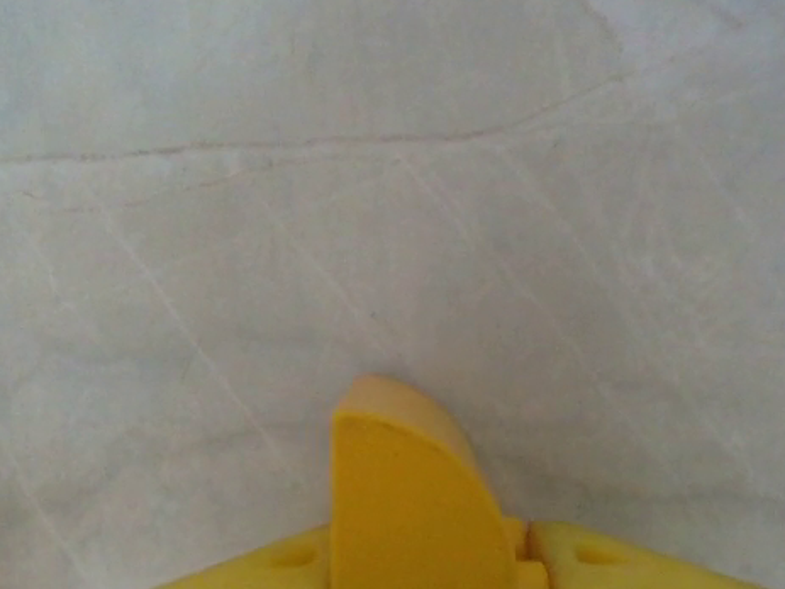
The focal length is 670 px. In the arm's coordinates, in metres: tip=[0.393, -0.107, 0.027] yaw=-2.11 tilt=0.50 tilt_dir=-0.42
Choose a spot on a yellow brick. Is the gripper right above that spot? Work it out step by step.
Yellow brick: at (406, 527)
Where the gripper would land: (443, 558)
Gap right in the picture ≈ -0.003 m
Gap up in the picture ≈ 0.010 m
Picture right, in the arm's axes = (cos(yaw), sin(yaw)) = (cos(-2.11), sin(-2.11)) = (-0.513, -0.858)
Picture up, in the arm's axes = (-sin(yaw), cos(yaw)) = (0.858, -0.513)
Move = gap right × picture right + gap up × picture up = -0.003 × (-0.513, -0.858) + 0.010 × (0.858, -0.513) = (0.010, -0.003) m
Target = tip + move = (0.393, -0.107) + (0.010, -0.003) = (0.403, -0.110) m
Length of the move = √(0.010² + (-0.003)²) = 0.010 m
Lined up (within 0.02 m)? 0.010 < 0.02, so yes
